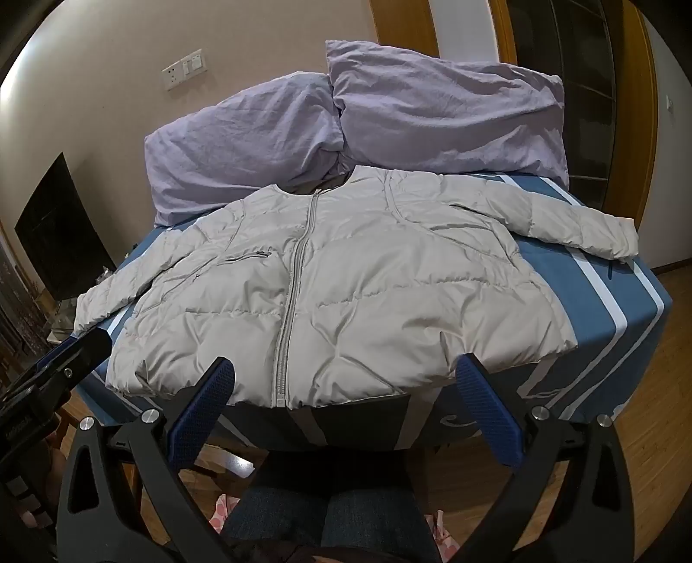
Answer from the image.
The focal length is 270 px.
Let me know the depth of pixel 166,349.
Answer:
0.217 m or so.
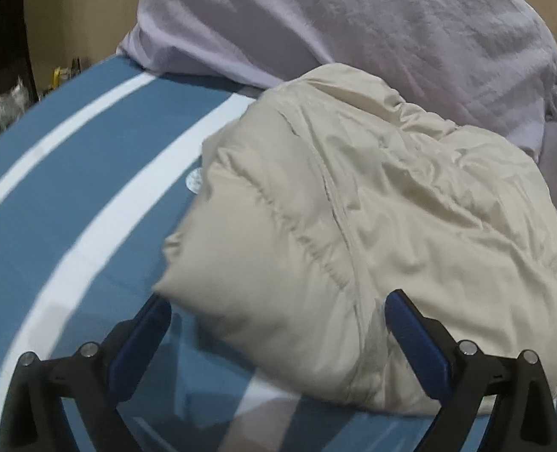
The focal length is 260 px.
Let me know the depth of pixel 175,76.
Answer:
0.261 m or so.
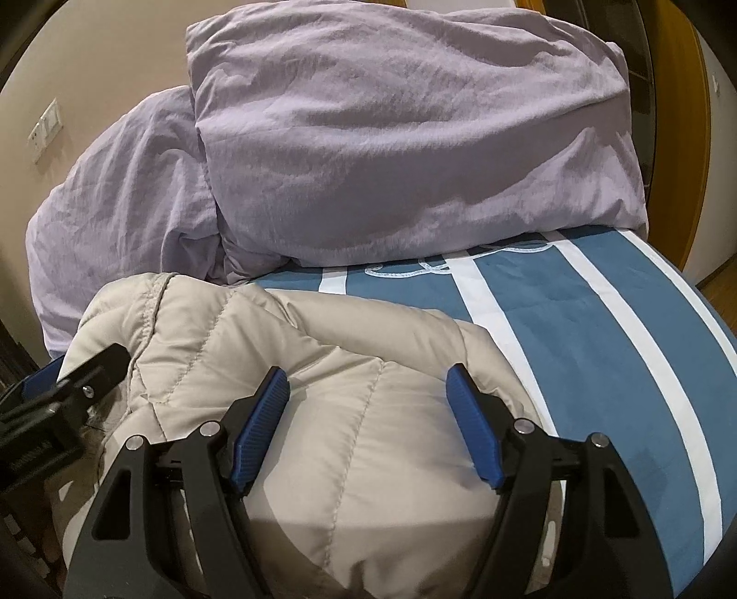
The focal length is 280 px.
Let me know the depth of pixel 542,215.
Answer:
0.252 m or so.
